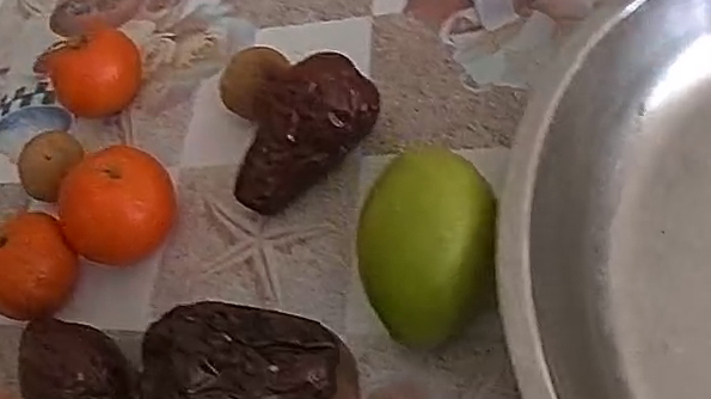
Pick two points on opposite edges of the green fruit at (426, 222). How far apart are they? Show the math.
Actual span ≈ 5.3 cm
Edges: (421, 347), (430, 147)
Span in pixels = √((430 − 421)² + (347 − 147)²) = 200 px
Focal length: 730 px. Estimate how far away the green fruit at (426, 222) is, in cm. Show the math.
Distance from the camera = focal length × actual span / span in pixels = 730 × 5.3 / 200 = 19.3 cm
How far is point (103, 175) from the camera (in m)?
0.21
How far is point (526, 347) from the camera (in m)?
0.17
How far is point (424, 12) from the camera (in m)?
0.26
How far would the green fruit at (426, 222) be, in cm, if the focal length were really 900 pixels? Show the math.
Distance from the camera = focal length × actual span / span in pixels = 900 × 5.3 / 200 = 23.9 cm
